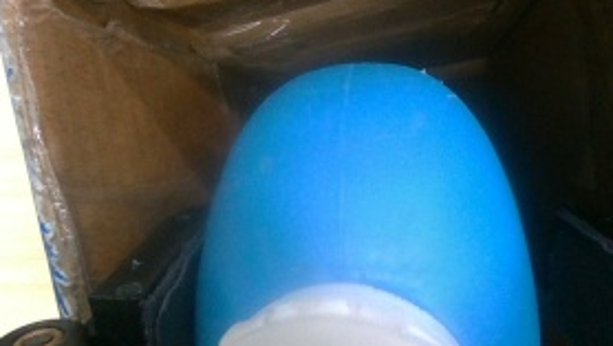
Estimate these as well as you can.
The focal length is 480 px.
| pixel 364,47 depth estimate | 15.7 centimeters. |
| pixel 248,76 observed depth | 15.4 centimeters. |
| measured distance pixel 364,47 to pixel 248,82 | 3.9 centimeters. |
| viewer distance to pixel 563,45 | 11.5 centimeters. |
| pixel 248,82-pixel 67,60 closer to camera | Pixel 67,60. |
